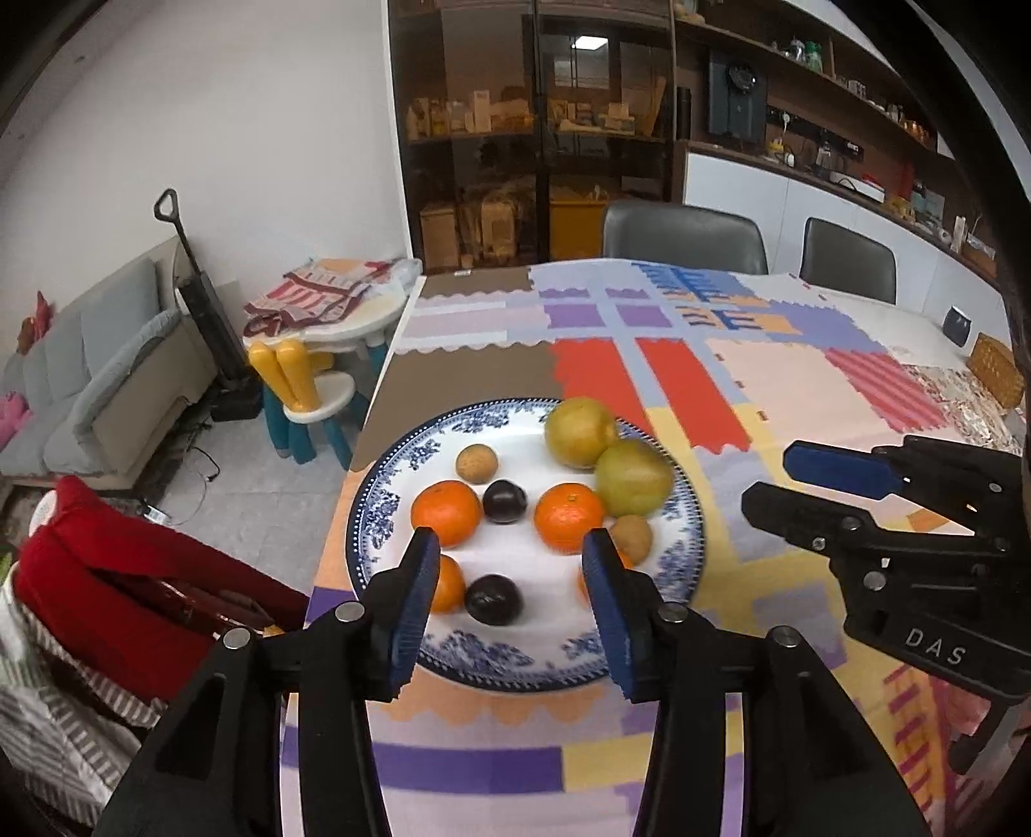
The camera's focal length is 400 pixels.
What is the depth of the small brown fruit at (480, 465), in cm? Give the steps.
Physical size ≈ 2.6 cm
Opposite edges: (459, 453), (494, 474)
Size in the image = √((494 - 459)² + (474 - 453)²) = 41 px
Distance from the camera = focal length · physical size / size in the image = 400 · 2.6 / 41 = 25.4 cm
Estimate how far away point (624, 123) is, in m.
0.916
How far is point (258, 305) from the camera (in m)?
1.094
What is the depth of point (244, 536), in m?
1.067
